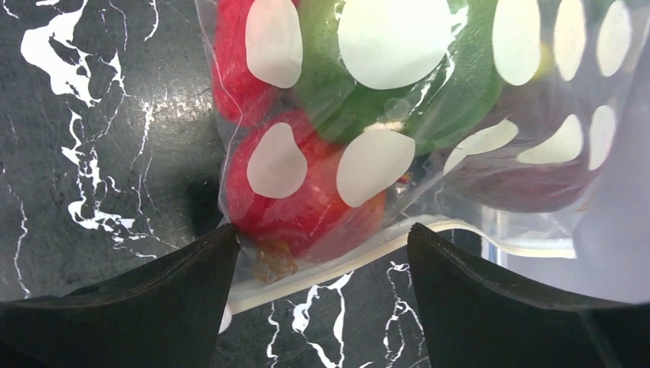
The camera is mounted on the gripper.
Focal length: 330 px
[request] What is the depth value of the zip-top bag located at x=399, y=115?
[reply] 10.0 cm.
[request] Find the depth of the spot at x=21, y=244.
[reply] 16.8 cm.
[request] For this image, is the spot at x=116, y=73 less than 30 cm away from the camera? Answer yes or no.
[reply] Yes.
